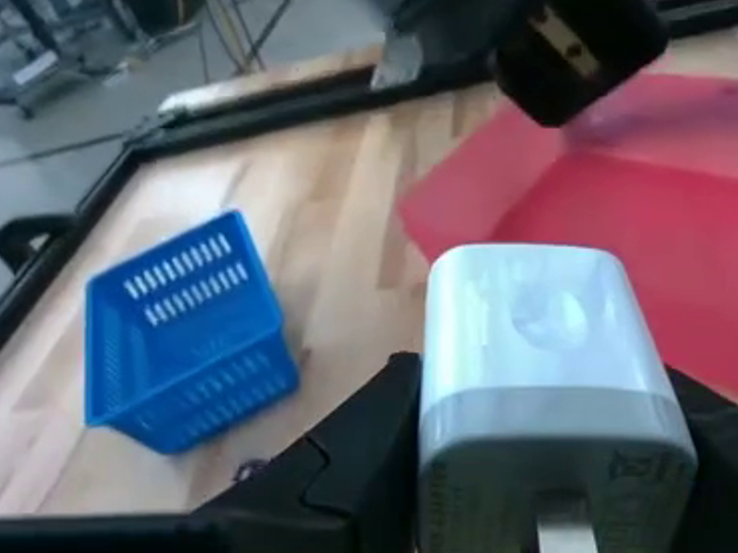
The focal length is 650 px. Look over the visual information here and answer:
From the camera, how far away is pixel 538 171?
48.0 centimetres

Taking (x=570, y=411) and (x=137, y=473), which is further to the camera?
(x=137, y=473)

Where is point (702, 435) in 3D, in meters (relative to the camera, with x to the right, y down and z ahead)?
(0.039, 0.019, 0.071)

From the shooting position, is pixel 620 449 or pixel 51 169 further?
pixel 51 169

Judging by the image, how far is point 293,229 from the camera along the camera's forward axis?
0.55 meters

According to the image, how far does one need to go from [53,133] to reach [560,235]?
3.62 m

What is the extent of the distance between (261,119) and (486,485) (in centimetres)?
67.0

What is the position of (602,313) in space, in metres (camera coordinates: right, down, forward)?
(0.031, 0.005, 0.082)

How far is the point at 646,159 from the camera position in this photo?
1.466 feet

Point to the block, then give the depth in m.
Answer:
(544, 375), 0.074 m

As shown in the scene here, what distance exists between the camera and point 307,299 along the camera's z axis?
0.47 m

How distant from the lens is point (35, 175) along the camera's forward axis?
320.5 centimetres

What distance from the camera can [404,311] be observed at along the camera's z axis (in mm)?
424

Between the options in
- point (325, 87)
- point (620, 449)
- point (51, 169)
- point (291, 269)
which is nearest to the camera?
point (620, 449)

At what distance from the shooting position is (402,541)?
0.08 meters

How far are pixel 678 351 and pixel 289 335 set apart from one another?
0.817 feet

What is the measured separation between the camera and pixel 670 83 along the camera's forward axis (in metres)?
0.42

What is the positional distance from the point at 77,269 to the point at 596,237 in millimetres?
457
